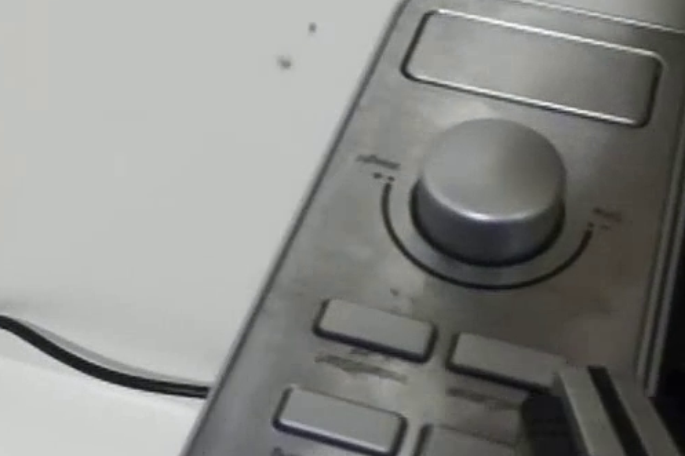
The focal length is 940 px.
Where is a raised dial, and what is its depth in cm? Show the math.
Position in the image: (489, 182)
Edges: (414, 189), (564, 196)
Size in the image = sqrt((564 - 414)**2 + (196 - 189)**2) = 150 px
True size ~ 3.1 cm
Depth = focal length * true size / size in the image = 940 * 3.1 / 150 = 19.4 cm
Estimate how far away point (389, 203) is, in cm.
20.5
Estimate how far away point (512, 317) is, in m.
0.19
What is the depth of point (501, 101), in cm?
22.3
